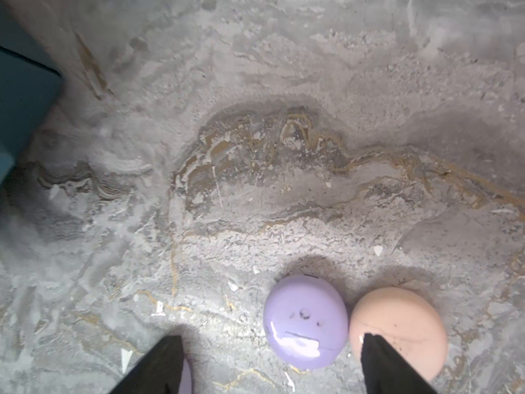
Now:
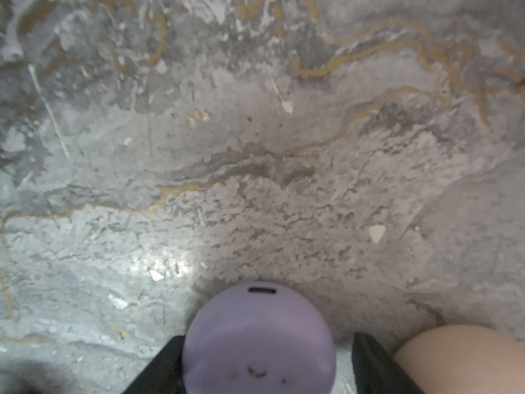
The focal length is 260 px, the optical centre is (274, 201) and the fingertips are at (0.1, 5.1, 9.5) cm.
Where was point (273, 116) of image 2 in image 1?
[321, 189]
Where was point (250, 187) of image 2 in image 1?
[309, 223]
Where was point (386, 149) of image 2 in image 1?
[378, 205]
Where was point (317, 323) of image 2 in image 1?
[338, 301]
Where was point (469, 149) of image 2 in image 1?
[423, 205]
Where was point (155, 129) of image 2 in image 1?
[264, 194]
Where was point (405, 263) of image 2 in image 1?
[396, 269]
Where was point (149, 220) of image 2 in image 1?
[256, 239]
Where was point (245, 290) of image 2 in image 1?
[300, 275]
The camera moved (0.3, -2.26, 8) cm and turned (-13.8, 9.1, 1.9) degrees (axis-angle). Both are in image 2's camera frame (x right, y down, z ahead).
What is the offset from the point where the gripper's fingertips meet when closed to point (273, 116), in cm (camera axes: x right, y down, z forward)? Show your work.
In image 1: (321, 189)
Lens distortion: small
With the camera's turn undone = (321, 189) rotated by (13.8, -9.1, -1.9) degrees = (279, 124)
Disparity in y = 124 - 116 = 8 px, too small to triangulate
Depth by eye ≈ 7.7 cm
Right of the camera ≈ 0.0 cm
Down from the camera ≈ -2.3 cm
Offset = (right, down, depth) - fingertips = (0.0, -2.3, 7.7) - (0.1, 5.1, 9.5) = (-0.1, -7.4, -1.8) cm
Would closing now pinch that exact spot? no
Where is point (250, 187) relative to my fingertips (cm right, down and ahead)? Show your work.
In image 1: (309, 223)
Lens distortion: small, but non-square pixels can throw off triangulation
Depth by eye ≈ 8.3 cm
Right of the camera = (x - centre x) × depth / focal length = (250 - 274) × 8.3 / 260 = -0.8 cm
Down from the camera = (y - centre y) × depth / focal length = (187 - 201) × 8.3 / 260 = -0.4 cm
Offset = (right, down, depth) - fingertips = (-0.8, -0.4, 8.3) - (0.1, 5.1, 9.5) = (-0.9, -5.5, -1.2) cm
Would closing now pinch that exact spot? no
